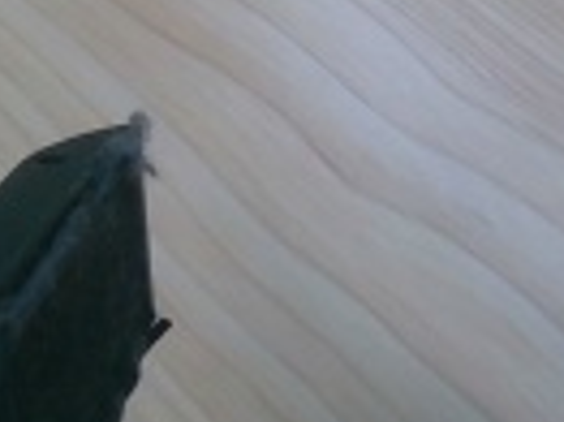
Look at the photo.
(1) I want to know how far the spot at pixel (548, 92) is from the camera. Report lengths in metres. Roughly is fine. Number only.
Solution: 0.17
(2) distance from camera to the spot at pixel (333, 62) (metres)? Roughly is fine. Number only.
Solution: 0.18
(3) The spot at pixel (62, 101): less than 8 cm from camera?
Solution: no
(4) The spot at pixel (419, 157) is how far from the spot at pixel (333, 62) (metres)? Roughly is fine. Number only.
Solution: 0.03
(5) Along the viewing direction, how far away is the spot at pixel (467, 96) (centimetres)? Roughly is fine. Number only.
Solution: 17
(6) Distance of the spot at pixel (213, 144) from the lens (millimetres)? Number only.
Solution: 173
